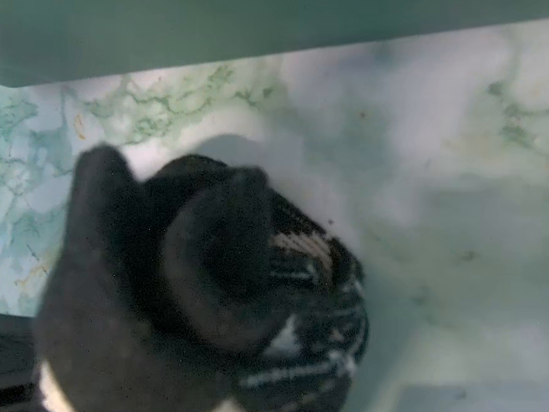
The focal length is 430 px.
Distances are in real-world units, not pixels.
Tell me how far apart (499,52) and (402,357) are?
2.72 inches

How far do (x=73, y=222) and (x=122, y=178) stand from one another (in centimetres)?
1.0

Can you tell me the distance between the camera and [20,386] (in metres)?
0.093

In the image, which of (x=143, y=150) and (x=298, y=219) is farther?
(x=143, y=150)

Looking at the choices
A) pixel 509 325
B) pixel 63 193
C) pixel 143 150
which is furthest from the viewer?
pixel 63 193

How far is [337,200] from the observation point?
11.5cm

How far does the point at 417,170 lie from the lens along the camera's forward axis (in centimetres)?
10.6

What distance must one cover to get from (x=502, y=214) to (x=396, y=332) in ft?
0.113

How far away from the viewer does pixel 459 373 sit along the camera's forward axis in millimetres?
96

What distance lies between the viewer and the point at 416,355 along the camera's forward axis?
0.333 ft

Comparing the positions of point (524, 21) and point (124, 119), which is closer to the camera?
point (524, 21)

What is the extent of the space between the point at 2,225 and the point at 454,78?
0.204 meters

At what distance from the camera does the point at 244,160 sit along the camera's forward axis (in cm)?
13.1

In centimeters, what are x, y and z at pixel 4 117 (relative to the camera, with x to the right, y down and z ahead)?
(-13.7, -4.2, 20.8)

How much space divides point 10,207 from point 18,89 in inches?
2.16

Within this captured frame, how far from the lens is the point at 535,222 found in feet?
0.305

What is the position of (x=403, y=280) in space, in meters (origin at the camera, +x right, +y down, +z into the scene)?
(0.031, 0.017, 0.104)

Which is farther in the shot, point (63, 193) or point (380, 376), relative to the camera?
point (63, 193)

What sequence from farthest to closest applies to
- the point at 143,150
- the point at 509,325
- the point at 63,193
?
the point at 63,193 → the point at 143,150 → the point at 509,325

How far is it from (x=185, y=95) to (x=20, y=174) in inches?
4.15

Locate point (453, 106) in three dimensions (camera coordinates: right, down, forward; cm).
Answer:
(4.1, -2.2, 10.3)

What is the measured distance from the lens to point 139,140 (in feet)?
0.512

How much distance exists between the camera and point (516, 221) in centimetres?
9.4
